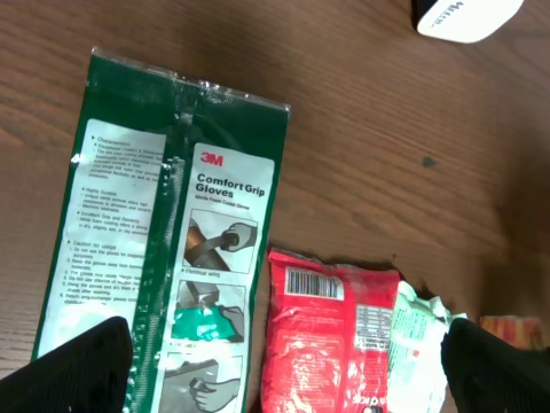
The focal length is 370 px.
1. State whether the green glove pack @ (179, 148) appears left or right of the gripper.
left
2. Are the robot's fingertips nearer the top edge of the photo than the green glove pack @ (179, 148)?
no
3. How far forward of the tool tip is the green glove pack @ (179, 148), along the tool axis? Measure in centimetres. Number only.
17.6
